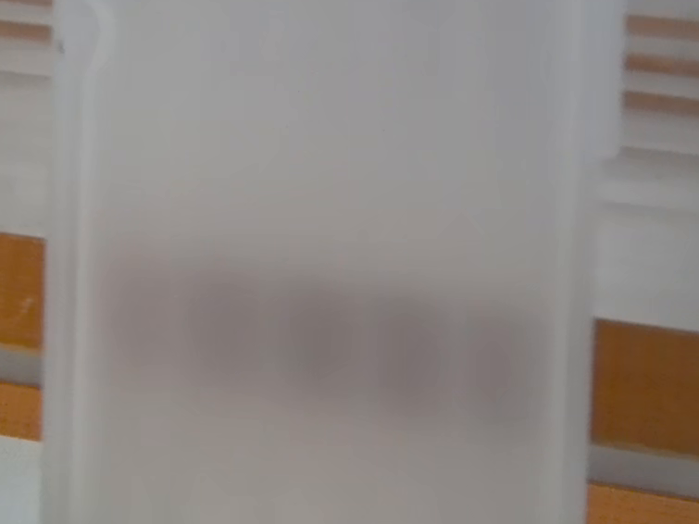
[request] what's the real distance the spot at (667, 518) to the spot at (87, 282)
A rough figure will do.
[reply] 22 cm.
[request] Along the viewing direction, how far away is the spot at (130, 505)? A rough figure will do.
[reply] 9 cm.
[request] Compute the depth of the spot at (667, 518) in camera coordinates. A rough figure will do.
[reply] 23 cm.
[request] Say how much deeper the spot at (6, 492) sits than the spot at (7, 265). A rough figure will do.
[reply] 15 cm.
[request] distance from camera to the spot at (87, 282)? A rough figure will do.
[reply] 9 cm.
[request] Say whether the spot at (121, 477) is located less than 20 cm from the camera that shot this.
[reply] Yes.
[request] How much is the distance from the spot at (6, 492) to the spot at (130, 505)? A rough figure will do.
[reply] 21 cm.
